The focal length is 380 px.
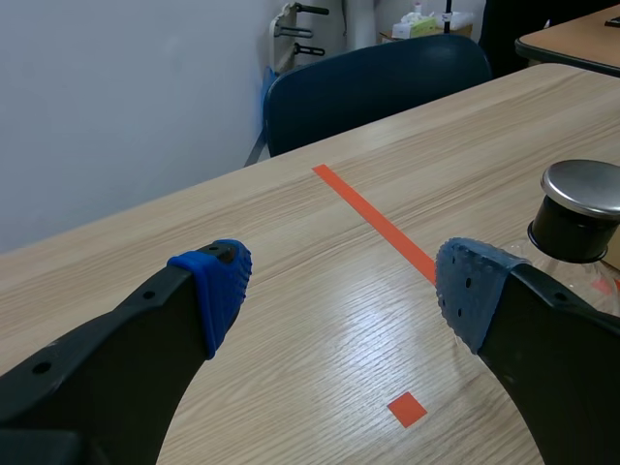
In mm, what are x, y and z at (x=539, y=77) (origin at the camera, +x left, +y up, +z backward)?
(-390, 281, -651)

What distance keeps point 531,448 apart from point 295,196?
0.34m

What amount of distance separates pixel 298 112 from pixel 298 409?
43.8cm

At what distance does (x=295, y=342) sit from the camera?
31.9 centimetres

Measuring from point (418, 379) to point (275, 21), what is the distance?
6.636 feet

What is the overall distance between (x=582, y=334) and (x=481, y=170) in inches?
17.13

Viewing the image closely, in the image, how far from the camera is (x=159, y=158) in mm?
1108

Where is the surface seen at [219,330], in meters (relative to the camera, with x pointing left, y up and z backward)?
(0.028, -0.027, -0.114)

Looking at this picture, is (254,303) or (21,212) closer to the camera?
(254,303)

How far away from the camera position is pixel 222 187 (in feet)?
1.65

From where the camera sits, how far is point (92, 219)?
33.78 inches

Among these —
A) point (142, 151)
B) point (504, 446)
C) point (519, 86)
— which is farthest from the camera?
point (142, 151)

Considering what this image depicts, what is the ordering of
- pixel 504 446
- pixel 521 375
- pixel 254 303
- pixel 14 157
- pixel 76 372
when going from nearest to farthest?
pixel 76 372
pixel 521 375
pixel 504 446
pixel 254 303
pixel 14 157

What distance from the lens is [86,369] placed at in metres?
0.07

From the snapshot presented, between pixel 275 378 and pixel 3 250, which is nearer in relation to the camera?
pixel 275 378

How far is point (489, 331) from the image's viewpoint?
0.343ft

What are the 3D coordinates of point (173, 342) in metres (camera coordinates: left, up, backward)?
(0.035, -0.026, -0.095)

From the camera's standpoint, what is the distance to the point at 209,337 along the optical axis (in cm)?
11.1

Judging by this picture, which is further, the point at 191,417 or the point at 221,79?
the point at 221,79

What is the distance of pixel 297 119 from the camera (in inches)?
22.76

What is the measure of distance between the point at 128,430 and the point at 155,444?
1.2 cm

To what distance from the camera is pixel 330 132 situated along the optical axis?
598 mm

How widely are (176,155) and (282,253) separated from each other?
93.1 cm
